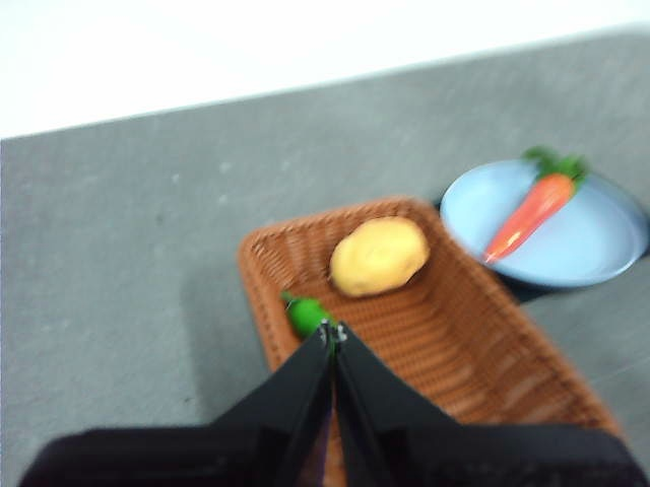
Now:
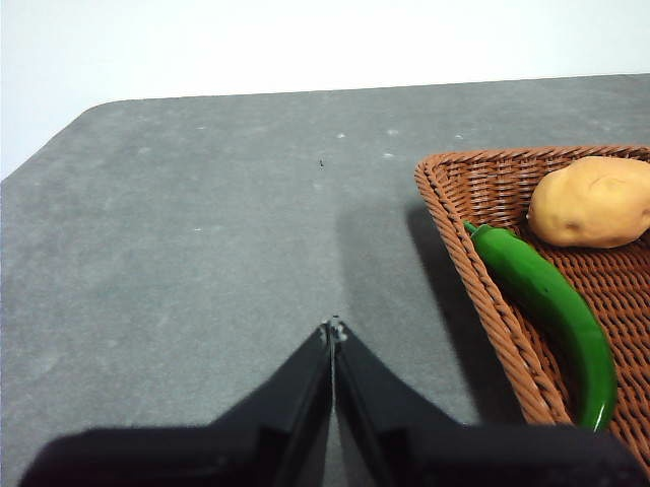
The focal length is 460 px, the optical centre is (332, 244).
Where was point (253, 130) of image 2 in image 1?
[84, 181]
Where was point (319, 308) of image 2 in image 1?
[172, 396]
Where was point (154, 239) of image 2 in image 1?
[6, 350]
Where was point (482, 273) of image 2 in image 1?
hidden
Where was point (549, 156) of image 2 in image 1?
[346, 216]
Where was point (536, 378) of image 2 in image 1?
hidden
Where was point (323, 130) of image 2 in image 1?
[157, 172]
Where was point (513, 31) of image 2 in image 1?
[324, 37]
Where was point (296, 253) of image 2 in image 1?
[146, 337]
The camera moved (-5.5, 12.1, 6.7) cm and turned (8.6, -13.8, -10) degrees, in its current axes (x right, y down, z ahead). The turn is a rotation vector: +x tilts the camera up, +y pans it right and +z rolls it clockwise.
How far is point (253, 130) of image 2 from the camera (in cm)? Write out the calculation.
Match in image 1: (84, 181)
Lens distortion: small
Without the rotation = (84, 181) rotated by (-8.6, 13.8, 10) degrees = (222, 224)
Shift in y = 224 - 130 = 94 px
Pixels from centre = 224 - 244 = -20 px
Depth = (focal length * move down - pixels from centre * move ahead) / shift = (460 * 12.1 - (-20) * 6.7) / 94 = (5566 - (-134)) / 94 = 5700 / 94 = 60.6 cm
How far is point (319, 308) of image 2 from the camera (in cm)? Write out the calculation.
Match in image 1: (172, 396)
Lens distortion: small
Without the rotation = (172, 396) rotated by (-8.6, 13.8, 10) degrees = (253, 444)
Shift in y = 444 - 308 = 136 px
Pixels from centre = 444 - 244 = 200 px
Depth = (focal length * move down - pixels from centre * move ahead) / shift = (460 * 12.1 - 200 * 6.7) / 136 = (5566 - 1340) / 136 = 4226 / 136 = 31.1 cm
